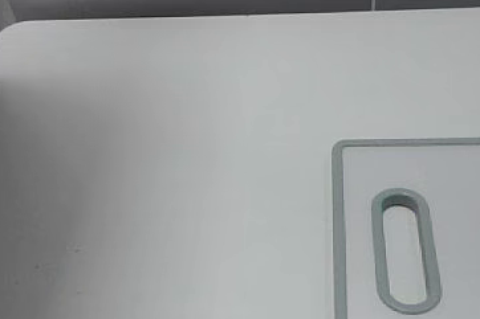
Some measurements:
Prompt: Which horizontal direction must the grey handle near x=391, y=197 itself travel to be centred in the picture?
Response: Left.

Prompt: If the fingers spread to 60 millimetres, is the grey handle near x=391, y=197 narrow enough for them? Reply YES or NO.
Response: YES.

